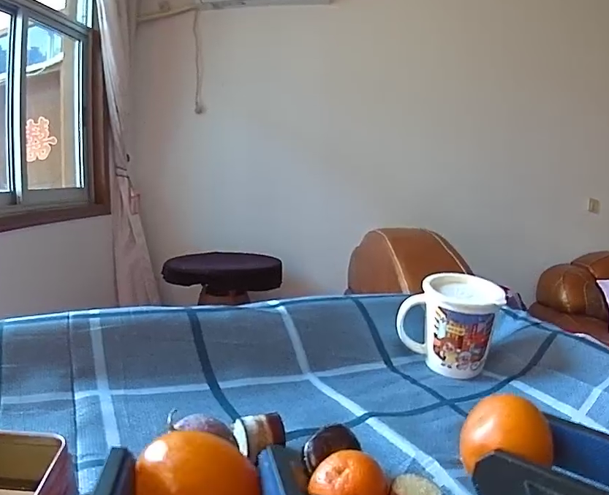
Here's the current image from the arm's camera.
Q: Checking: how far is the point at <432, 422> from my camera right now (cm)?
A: Close to 37.0 cm.
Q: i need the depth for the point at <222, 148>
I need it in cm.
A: Close to 258.2 cm.
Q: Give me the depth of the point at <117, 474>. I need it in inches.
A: Estimated at 3.4 in.
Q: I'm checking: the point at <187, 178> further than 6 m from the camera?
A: No.
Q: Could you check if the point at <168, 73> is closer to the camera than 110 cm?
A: No.
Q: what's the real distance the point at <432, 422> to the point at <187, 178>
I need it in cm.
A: Estimated: 242.6 cm.
